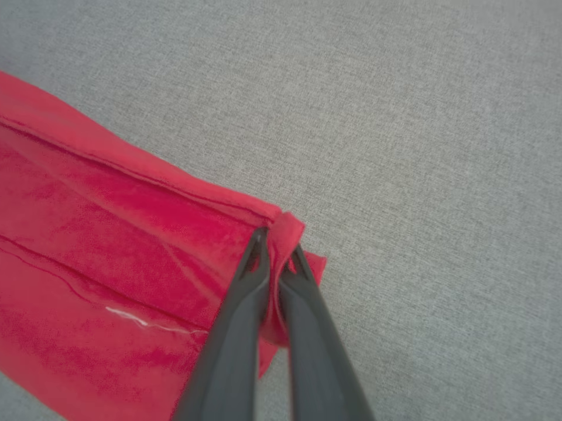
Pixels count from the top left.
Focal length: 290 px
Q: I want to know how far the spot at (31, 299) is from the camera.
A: 0.16 m.
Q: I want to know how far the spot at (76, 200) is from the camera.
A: 0.17 m.
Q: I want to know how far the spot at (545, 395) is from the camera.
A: 0.16 m.
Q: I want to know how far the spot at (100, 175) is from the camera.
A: 0.17 m.
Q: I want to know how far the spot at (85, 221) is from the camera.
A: 0.17 m.
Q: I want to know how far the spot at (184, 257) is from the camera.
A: 0.16 m.
